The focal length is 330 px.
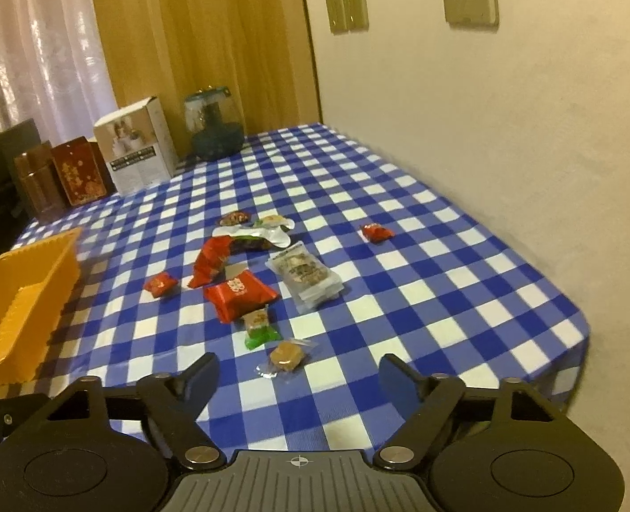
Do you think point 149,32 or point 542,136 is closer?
point 542,136

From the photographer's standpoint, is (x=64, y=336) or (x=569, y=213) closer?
(x=569, y=213)

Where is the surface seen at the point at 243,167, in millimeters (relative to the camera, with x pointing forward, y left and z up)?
(662, 145, 186)

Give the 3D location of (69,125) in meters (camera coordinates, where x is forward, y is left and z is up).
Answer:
(1.246, 1.223, 0.696)

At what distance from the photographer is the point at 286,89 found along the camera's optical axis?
79.4 centimetres

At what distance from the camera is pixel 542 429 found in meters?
0.06

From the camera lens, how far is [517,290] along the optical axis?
291 millimetres

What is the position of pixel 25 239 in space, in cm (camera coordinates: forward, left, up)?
(58.1, 70.4, 5.7)

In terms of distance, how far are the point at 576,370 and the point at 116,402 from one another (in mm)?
357

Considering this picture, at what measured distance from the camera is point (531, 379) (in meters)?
0.21

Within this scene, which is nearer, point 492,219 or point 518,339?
point 518,339

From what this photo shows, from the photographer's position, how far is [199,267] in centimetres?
35.6

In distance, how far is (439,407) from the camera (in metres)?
0.07

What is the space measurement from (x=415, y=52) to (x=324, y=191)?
262mm

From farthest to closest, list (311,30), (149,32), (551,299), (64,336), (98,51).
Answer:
(98,51) > (311,30) > (149,32) > (64,336) > (551,299)

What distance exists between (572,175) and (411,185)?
10.88 inches

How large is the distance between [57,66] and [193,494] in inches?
74.26

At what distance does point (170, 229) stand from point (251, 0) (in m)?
0.61

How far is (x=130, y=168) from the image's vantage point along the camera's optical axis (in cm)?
63.3

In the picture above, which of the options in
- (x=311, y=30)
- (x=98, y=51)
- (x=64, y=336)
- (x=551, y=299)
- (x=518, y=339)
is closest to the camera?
(x=518, y=339)

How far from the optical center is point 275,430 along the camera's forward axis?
0.21 meters

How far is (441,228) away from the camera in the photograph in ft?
1.30

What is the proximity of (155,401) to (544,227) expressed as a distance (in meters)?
0.37
